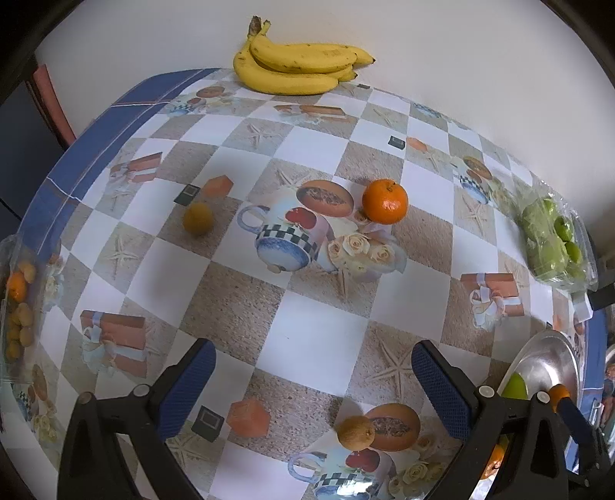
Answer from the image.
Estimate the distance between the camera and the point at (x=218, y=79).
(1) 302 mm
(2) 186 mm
1
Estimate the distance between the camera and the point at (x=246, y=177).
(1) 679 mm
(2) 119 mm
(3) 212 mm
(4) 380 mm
3
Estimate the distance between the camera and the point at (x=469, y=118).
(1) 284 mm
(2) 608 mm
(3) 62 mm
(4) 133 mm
1
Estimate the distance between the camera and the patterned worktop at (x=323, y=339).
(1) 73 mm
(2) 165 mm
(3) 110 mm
2
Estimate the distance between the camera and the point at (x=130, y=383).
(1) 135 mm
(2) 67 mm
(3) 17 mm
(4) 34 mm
1
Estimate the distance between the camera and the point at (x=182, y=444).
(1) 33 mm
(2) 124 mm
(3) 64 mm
2
